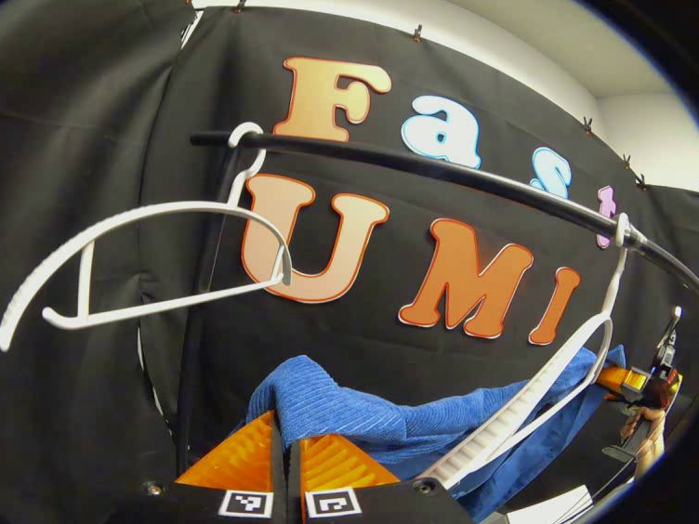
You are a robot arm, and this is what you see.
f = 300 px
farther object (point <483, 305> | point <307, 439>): point <483, 305>
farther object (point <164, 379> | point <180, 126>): point <164, 379>
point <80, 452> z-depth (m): 0.339
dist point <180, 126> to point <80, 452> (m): 0.993
